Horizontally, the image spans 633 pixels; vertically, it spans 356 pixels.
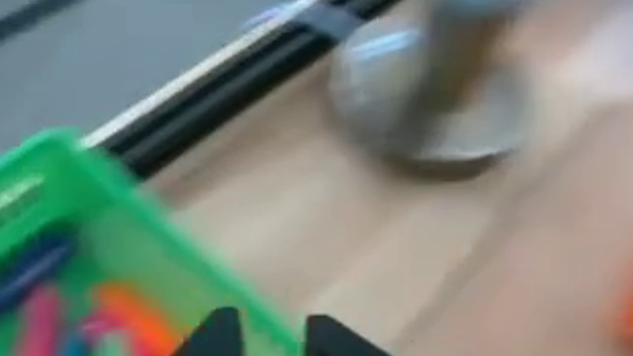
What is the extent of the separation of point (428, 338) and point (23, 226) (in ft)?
0.552

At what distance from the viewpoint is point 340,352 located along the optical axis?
8.8cm

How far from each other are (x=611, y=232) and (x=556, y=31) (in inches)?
5.55

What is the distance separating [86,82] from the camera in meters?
1.441

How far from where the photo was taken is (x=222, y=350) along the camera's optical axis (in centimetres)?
8.5

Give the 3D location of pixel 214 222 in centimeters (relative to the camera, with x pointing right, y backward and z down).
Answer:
(-4.6, -28.8, 2.0)

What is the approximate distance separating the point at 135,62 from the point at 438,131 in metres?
1.295

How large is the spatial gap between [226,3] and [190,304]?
152.5cm

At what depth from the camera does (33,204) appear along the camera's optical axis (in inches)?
9.61

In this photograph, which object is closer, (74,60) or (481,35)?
(481,35)

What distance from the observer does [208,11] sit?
163.7 cm

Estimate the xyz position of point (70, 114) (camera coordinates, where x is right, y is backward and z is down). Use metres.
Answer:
(-0.533, -1.377, -0.138)

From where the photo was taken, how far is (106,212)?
0.782 feet

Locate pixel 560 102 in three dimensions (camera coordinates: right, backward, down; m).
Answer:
(0.126, -0.372, -0.039)

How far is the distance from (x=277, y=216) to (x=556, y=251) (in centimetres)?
12.6

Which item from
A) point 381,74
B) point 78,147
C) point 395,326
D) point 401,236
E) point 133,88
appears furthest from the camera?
point 133,88

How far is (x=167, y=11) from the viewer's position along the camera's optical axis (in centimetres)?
161.8

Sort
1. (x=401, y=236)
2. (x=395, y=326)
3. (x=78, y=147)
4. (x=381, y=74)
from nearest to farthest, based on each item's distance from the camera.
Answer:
1. (x=78, y=147)
2. (x=395, y=326)
3. (x=401, y=236)
4. (x=381, y=74)

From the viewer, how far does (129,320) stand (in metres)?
0.246

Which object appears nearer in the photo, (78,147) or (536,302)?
(78,147)

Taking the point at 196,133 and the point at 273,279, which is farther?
the point at 196,133

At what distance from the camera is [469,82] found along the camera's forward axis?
318 mm

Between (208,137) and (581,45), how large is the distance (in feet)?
0.739
